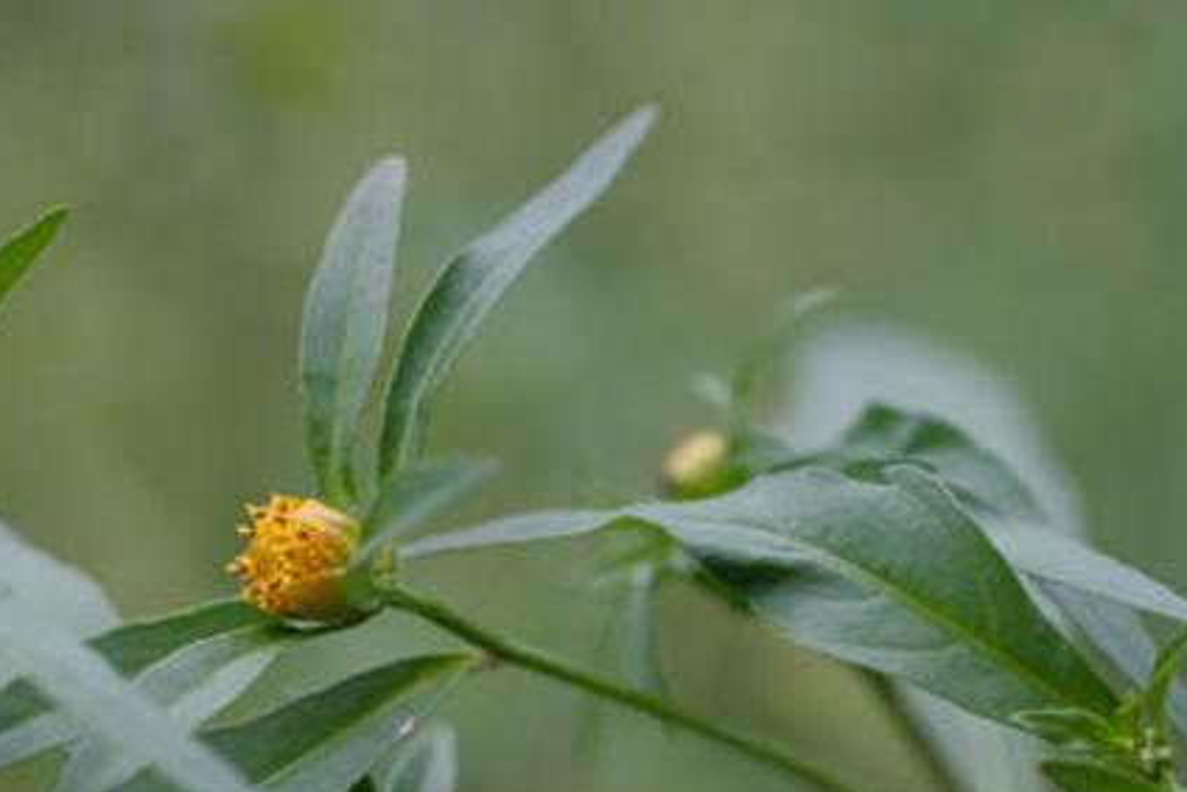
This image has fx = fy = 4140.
the narrow pointed leaf located at (888,586) width (centimetres): 1.6
spatial distance the narrow pointed leaf located at (888,586) to the serrated leaf located at (104,706) (centimetres): 7.2
